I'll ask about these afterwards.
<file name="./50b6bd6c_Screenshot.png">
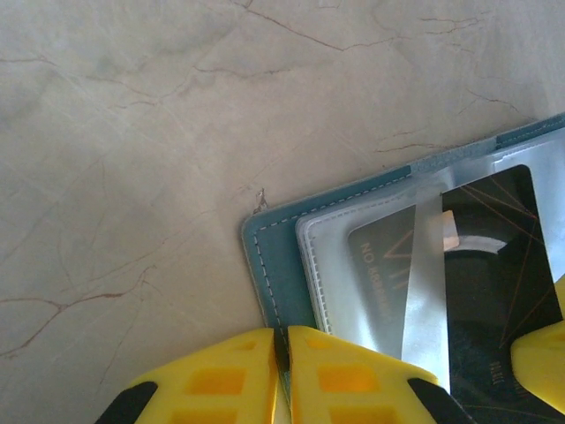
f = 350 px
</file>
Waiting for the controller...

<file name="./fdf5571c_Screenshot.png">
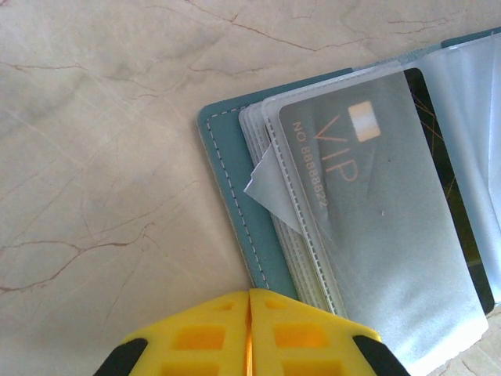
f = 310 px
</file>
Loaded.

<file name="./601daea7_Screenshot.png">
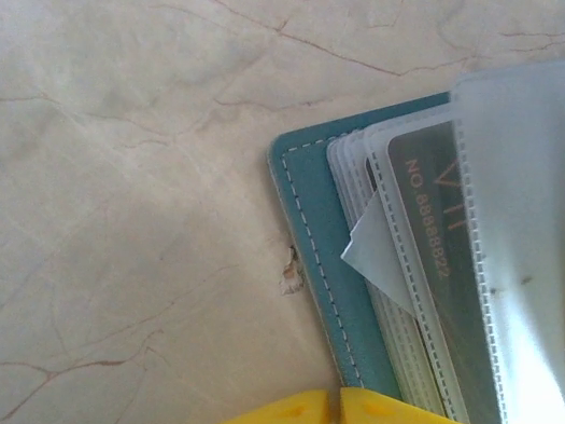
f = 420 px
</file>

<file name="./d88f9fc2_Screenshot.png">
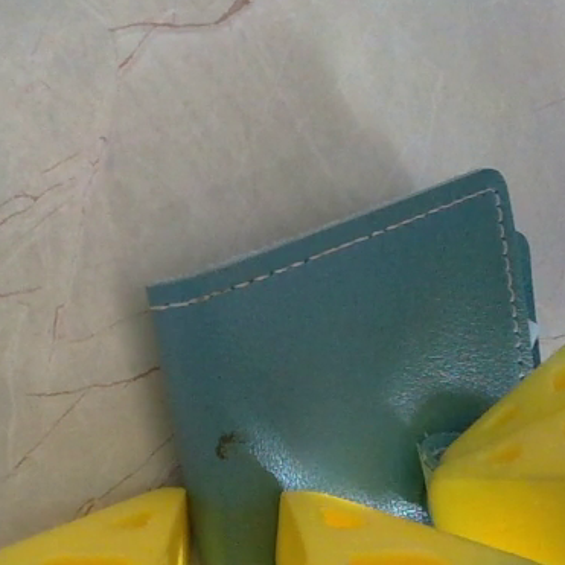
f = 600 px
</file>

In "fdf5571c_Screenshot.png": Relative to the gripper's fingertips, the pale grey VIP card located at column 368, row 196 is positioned 1.4 inches right, 1.2 inches up and 0.4 inches forward.
